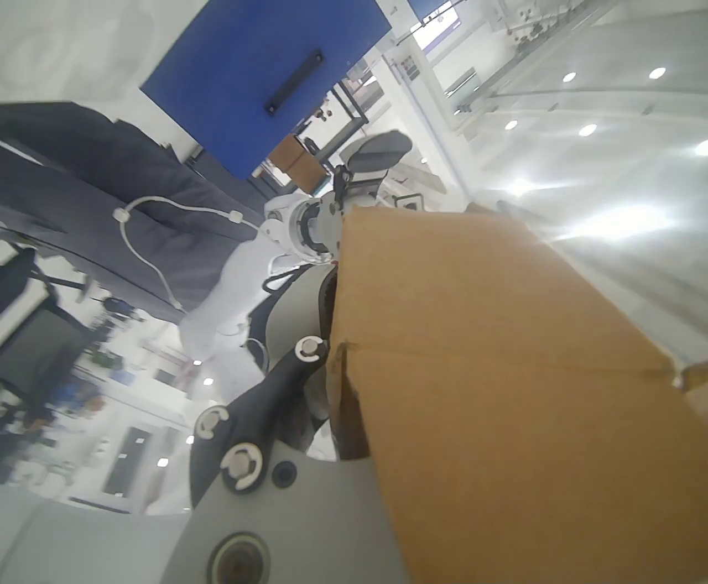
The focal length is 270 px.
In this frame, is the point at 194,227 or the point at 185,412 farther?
the point at 185,412

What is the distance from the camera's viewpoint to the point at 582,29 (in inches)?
153.13

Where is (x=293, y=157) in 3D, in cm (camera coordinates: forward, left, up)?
(69.8, 13.4, 35.6)

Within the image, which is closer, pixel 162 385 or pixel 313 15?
pixel 313 15

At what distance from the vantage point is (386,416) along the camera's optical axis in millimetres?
62

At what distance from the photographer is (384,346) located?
73mm

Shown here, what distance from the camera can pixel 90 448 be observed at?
4258 millimetres

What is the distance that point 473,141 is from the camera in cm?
585.8

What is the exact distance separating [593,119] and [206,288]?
616.0cm

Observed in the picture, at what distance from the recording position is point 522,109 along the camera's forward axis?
5008mm

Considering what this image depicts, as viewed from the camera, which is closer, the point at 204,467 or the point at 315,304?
the point at 204,467

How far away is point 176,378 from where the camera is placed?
5.50 metres

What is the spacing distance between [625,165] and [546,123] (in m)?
1.65

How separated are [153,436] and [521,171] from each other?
29.217ft

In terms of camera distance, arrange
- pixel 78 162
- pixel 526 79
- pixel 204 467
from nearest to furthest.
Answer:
pixel 204 467, pixel 78 162, pixel 526 79

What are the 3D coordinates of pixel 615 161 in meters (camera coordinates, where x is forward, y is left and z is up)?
(3.736, -4.198, 2.017)

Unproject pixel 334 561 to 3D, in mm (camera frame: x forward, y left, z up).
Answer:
(48, 2, -52)

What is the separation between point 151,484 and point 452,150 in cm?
872.2

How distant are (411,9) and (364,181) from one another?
227.20 inches

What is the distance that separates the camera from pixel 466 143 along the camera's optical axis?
17.906ft

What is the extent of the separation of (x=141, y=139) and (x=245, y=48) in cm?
48.5

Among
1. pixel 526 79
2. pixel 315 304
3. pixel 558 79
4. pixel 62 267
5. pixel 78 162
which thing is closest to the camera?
pixel 315 304

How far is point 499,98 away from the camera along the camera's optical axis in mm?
5219
